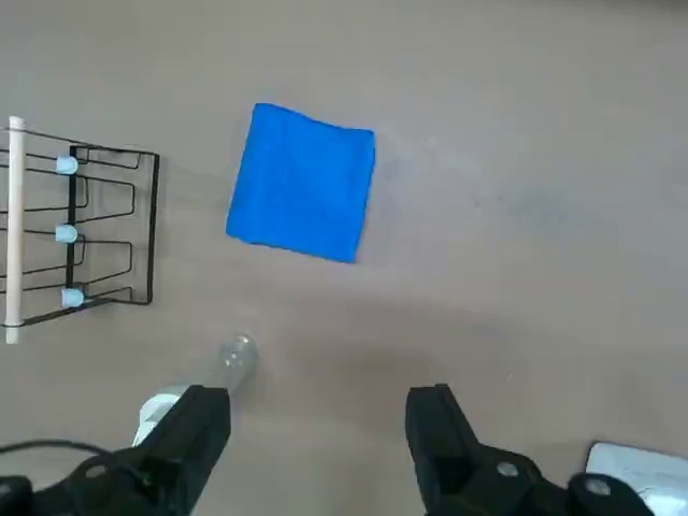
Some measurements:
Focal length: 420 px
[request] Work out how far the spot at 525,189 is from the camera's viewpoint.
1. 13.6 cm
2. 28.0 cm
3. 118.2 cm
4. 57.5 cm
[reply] 4
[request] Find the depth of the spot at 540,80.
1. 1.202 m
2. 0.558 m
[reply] 2
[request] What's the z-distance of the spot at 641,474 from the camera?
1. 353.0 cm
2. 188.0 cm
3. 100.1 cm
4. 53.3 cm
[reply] 4
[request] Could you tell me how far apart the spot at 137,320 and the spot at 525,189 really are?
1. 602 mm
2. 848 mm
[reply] 1
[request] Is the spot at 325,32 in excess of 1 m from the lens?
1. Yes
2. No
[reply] 2
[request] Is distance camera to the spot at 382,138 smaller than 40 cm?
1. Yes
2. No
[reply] 2
